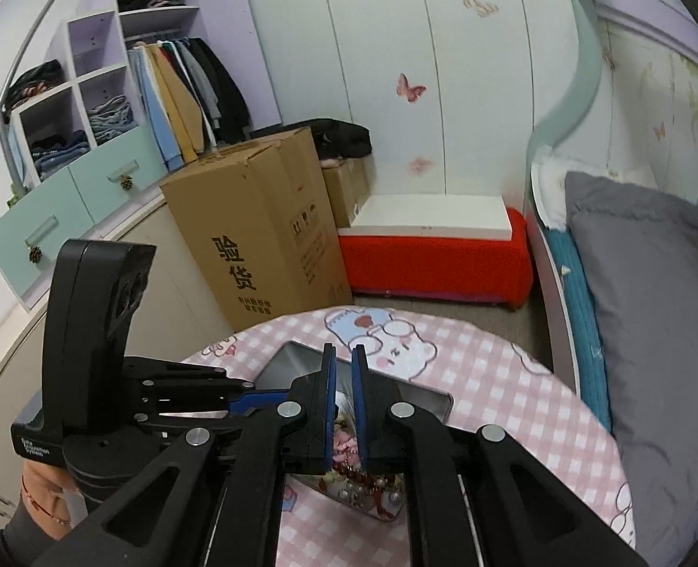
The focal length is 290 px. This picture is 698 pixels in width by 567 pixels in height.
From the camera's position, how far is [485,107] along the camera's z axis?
925 mm

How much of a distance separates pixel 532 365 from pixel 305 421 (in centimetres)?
25.4

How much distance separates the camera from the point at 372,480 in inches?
7.24

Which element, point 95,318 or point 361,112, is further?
point 361,112

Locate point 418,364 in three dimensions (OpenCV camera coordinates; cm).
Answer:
(6.7, 7.7, 26.8)

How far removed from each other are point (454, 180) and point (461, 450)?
130.1cm

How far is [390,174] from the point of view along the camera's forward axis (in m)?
1.270

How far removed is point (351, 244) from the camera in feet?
3.736

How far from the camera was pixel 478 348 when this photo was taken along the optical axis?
266 millimetres

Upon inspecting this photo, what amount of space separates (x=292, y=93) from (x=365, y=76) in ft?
1.143

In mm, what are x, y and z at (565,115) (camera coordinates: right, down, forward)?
(864, -657, 781)

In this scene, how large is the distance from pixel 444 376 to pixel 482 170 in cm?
113.9

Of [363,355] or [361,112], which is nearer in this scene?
[363,355]

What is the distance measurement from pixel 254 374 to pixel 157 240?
0.811 metres

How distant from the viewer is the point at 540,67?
27.96 inches

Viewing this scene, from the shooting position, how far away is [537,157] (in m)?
0.929

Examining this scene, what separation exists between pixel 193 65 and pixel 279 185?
0.777 meters

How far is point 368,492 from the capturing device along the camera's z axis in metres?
0.181

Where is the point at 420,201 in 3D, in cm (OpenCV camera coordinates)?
(31.2, -35.5, 121.8)

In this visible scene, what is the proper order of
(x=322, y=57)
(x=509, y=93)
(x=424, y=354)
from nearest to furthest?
(x=424, y=354), (x=509, y=93), (x=322, y=57)

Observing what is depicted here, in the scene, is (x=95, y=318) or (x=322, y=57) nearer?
(x=95, y=318)

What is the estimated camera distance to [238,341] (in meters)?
0.341

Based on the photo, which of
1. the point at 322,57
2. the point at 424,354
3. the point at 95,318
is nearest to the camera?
the point at 95,318
